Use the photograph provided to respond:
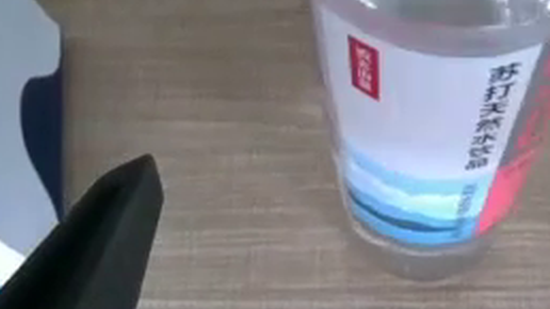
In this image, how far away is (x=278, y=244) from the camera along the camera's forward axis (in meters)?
0.25

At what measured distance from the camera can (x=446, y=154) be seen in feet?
0.44

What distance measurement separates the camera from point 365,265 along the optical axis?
242mm

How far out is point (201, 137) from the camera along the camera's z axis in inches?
10.73

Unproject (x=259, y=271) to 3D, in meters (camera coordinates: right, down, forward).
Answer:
(-0.005, 0.042, 0.247)

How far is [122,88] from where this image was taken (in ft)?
0.93

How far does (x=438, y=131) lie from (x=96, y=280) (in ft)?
0.21

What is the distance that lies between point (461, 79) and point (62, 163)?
7.70 inches

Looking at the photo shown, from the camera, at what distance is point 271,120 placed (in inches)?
10.68

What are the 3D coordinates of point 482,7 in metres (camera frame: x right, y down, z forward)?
(0.031, -0.022, 0.101)

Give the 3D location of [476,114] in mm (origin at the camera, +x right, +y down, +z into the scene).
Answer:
(36, -7, 119)

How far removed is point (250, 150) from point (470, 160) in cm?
14.0

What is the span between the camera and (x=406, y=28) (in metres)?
0.11

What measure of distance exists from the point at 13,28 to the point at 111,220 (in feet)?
0.55

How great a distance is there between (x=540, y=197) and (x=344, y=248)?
74 millimetres

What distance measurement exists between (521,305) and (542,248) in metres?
0.02

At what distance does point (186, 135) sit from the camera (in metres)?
0.27

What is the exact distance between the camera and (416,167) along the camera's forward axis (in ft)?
0.46
